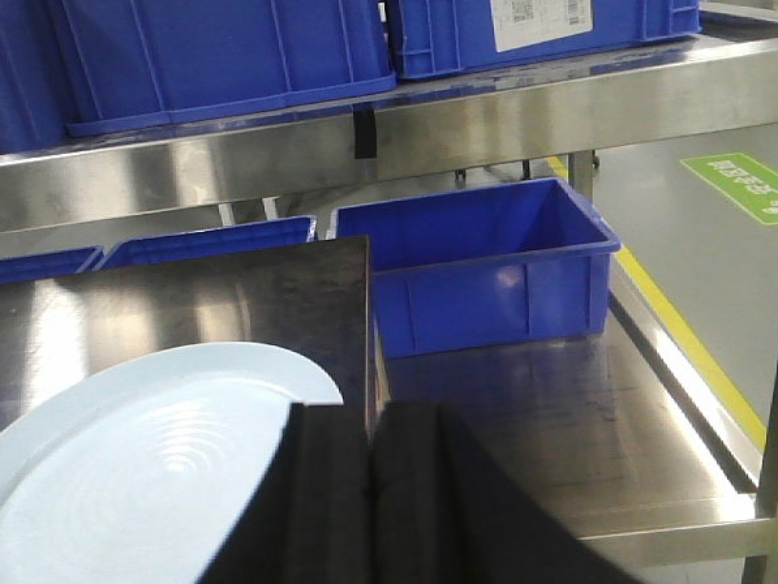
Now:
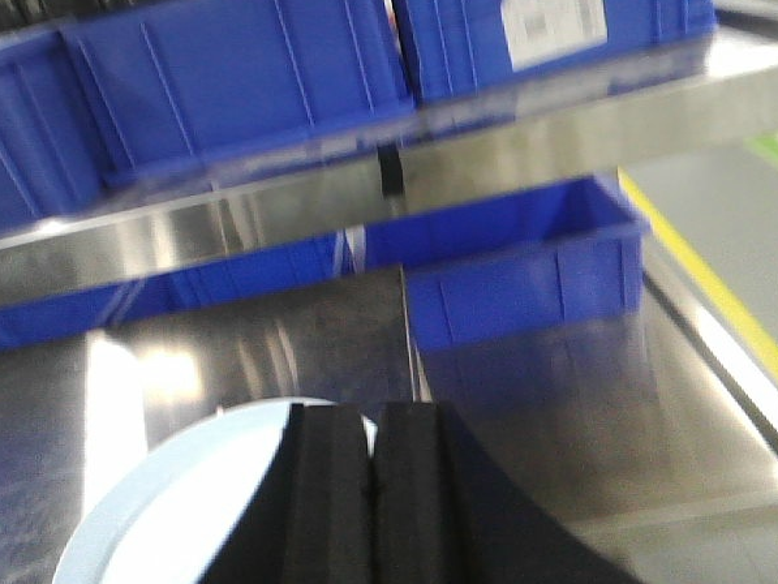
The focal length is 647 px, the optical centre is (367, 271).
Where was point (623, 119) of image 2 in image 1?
[604, 98]
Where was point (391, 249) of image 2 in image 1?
hidden
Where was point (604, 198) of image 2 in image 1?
[576, 214]
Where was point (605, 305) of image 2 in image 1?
[570, 321]
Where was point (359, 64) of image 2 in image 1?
[343, 36]
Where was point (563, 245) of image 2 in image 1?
[533, 256]
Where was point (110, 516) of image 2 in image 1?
[22, 442]
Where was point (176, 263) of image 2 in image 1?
[131, 212]
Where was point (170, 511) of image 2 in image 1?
[89, 442]
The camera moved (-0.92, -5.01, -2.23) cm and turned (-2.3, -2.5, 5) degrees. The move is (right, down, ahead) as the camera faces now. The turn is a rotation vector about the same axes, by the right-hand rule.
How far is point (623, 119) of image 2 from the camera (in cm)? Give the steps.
In image 1: (604, 98)
Lens distortion: small
With the camera's turn undone = (604, 98) rotated by (2.3, 2.5, -5) degrees = (622, 45)
Shift in y = 45 - 119 = -74 px
Pixels from centre = 45 - 271 = -226 px
Depth = (focal length × move down - pixels from centre × move ahead) / shift = (647 × (-5.01) - (-226) × (-2.23)) / (-74) = (-3241.47 - 503.98) / (-74) = -3745.45 / (-74) = 50.6 cm
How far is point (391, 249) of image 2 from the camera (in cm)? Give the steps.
In image 1: hidden, so can't triangulate
Depth ≈ 129.8 cm
